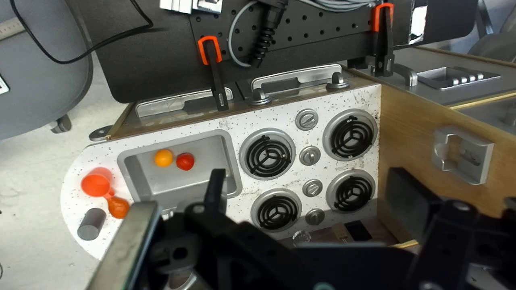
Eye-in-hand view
Q1. Work out how far the grey cylinder at (92, 224) is from the orange ball at (163, 157). Measure in cm. Leave out the unit.
A1. 21.8

Q2. How wide does the hand have to open to take the grey cylinder? Measure in cm. Leave out the unit.
A2. 4.7

